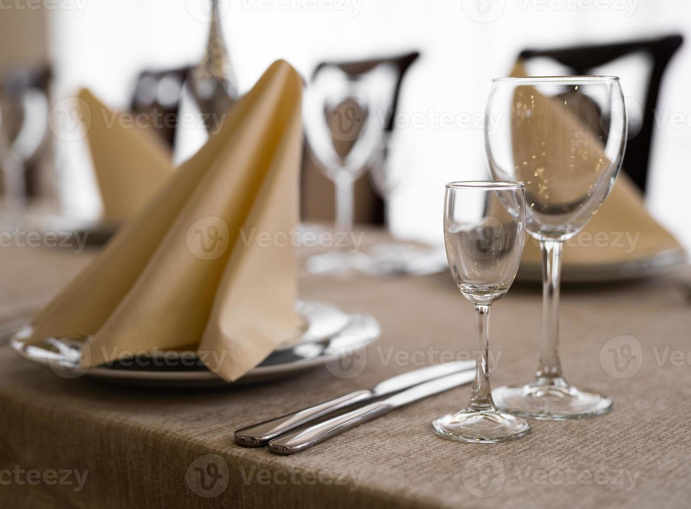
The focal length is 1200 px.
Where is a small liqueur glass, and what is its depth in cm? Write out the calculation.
Pixel: (484, 284)
Endpoints: (482, 440), (484, 183)
Apparent size = √((484 - 482)² + (440 - 183)²) = 257 px
Physical size ≈ 13.4 cm
Depth = focal length × physical size / apparent size = 1200 × 13.4 / 257 = 62.6 cm
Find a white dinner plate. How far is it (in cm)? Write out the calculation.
Pixel: (193, 373)
Endpoints: (13, 348), (378, 337)
Apparent size = √((378 - 13)² + (348 - 337)²) = 365 px
Physical size ≈ 22.0 cm
Depth = focal length × physical size / apparent size = 1200 × 22.0 / 365 = 72.3 cm
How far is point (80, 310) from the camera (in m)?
0.75
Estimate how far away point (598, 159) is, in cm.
67.3
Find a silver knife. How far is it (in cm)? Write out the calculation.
Pixel: (341, 402)
Endpoints: (235, 442), (471, 361)
Apparent size = √((471 - 235)² + (442 - 361)²) = 250 px
Physical size ≈ 13.7 cm
Depth = focal length × physical size / apparent size = 1200 × 13.7 / 250 = 65.8 cm
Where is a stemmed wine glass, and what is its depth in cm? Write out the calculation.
Pixel: (557, 200)
Endpoints: (551, 416), (557, 79)
Apparent size = √((557 - 551)² + (416 - 79)²) = 337 px
Physical size ≈ 19.1 cm
Depth = focal length × physical size / apparent size = 1200 × 19.1 / 337 = 68.0 cm
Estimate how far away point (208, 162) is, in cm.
77.3
